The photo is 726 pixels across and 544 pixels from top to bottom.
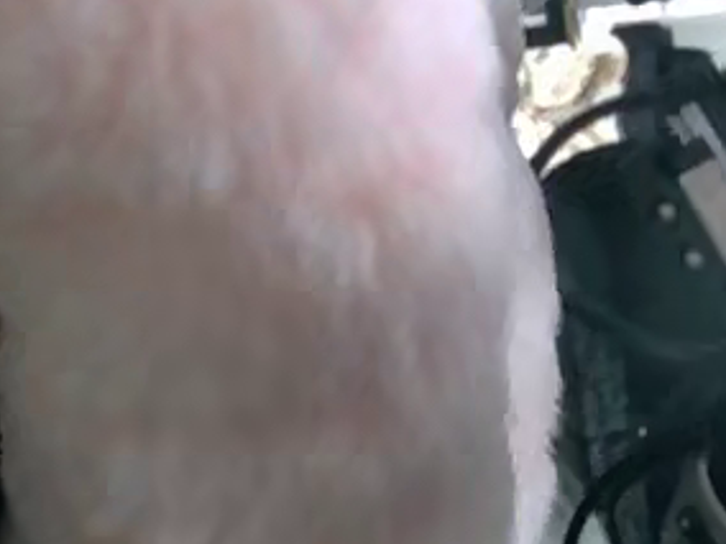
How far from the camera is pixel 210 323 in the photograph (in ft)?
0.208

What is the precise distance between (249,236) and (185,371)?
0.035ft

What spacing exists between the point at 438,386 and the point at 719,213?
11.5 centimetres

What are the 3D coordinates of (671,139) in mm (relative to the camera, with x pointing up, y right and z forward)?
(23, 53, 177)

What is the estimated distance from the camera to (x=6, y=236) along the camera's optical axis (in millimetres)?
65

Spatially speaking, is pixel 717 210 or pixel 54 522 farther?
pixel 717 210

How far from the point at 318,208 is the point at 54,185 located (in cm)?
1.6

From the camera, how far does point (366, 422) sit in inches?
2.72

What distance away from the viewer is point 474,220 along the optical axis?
7.0cm

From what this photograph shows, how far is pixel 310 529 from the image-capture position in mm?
71

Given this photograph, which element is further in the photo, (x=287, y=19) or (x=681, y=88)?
(x=681, y=88)

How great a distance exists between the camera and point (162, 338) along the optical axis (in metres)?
0.064

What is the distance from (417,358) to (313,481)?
0.036 feet

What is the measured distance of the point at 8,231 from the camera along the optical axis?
6.5cm

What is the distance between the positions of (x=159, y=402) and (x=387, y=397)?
0.015 metres

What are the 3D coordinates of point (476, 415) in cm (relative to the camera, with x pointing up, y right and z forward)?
(-1.1, 0.8, 7.5)

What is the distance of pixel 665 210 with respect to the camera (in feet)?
0.579

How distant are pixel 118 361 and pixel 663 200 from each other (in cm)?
13.0

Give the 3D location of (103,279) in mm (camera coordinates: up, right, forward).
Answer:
(0, -17, 64)

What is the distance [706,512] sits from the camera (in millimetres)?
328

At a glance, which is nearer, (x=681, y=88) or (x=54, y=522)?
(x=54, y=522)
